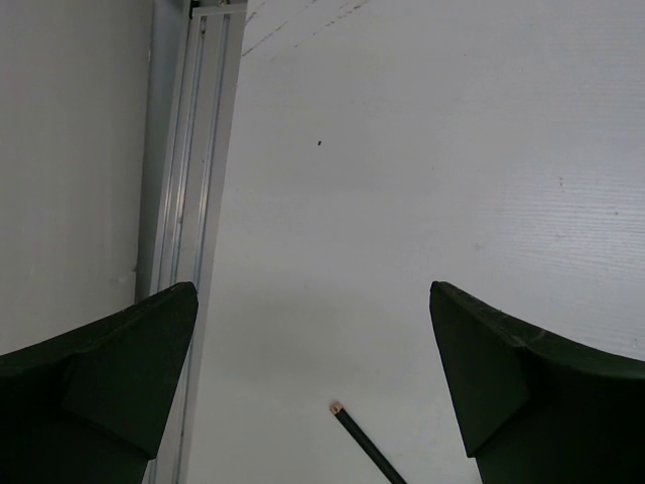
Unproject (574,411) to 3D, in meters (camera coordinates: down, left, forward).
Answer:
(0.026, -0.040, 0.063)

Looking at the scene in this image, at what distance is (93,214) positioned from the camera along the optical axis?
411 millimetres

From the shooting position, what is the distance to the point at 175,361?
0.13m

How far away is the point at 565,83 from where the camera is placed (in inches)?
12.29

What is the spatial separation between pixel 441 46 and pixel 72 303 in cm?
42.9

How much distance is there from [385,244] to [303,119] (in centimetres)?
14.3

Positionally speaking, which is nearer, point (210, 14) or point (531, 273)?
point (531, 273)

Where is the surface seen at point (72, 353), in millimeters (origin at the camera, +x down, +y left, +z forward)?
(22, 53, 82)

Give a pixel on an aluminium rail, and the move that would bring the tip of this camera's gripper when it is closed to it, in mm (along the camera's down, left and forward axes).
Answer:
[191, 151], offset (-121, 140, 280)

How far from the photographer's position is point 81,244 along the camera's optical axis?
399 millimetres

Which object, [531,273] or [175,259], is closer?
[531,273]

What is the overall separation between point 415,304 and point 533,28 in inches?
9.74

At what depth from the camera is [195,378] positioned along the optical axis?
40.4 cm

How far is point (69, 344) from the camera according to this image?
0.09m

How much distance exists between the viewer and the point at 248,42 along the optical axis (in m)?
0.40

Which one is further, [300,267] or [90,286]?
[90,286]

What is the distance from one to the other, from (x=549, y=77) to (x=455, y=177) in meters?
0.11

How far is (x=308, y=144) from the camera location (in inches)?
14.74
